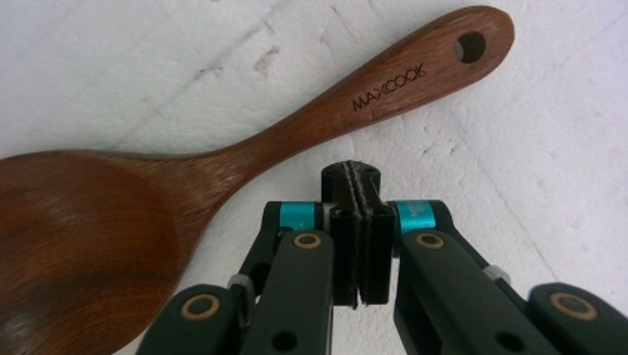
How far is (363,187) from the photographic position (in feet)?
0.271

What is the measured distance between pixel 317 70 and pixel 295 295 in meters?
0.080

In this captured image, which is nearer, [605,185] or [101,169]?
[101,169]

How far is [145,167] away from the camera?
92 millimetres

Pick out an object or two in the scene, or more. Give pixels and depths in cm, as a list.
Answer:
- spoon (224, 164): 10.9 cm

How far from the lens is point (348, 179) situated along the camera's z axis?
0.087 m

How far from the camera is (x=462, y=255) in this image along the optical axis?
0.063 metres

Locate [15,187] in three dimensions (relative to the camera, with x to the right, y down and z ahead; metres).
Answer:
(-0.083, 0.003, 0.089)

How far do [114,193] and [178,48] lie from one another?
51 millimetres

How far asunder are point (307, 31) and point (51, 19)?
0.081 meters

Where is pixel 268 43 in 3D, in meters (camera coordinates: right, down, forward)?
(-0.015, -0.045, 0.107)

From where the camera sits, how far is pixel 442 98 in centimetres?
11.4

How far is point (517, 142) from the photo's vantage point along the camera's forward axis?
119 mm

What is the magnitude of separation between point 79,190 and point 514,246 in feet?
0.502

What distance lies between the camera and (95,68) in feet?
0.345

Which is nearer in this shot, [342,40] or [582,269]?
[342,40]

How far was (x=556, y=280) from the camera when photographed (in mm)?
132

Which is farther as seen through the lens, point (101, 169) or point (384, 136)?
point (384, 136)
